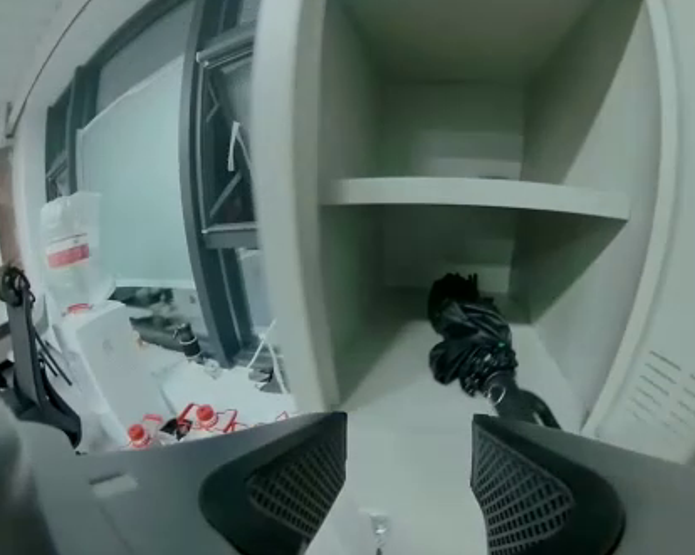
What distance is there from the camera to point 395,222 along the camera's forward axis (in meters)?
0.542

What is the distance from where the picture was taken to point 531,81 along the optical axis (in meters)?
0.333

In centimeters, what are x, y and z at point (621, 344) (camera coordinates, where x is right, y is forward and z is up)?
(20.3, 11.6, -4.9)

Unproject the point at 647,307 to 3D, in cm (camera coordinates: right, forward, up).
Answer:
(20.7, 10.0, -1.8)

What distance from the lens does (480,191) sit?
0.563 feet

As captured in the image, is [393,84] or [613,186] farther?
[393,84]

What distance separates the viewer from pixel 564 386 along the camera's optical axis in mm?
203

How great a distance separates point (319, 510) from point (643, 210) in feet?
0.911

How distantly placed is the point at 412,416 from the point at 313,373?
103 millimetres

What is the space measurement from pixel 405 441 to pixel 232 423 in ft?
2.928

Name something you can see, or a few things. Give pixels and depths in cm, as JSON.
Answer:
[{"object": "folded black umbrella", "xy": [470, 337], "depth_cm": 23.0}, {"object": "open grey locker", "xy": [462, 193], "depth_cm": 17.6}]

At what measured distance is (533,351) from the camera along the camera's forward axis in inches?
11.04

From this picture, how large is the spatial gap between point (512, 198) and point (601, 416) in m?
0.207

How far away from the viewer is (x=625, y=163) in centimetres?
12.8

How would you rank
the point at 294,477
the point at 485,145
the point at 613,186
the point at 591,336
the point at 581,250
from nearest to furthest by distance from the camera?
the point at 294,477, the point at 613,186, the point at 591,336, the point at 581,250, the point at 485,145

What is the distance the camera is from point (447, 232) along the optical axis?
509mm

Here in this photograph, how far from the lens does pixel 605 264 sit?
16.2 cm

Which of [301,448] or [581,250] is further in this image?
[581,250]
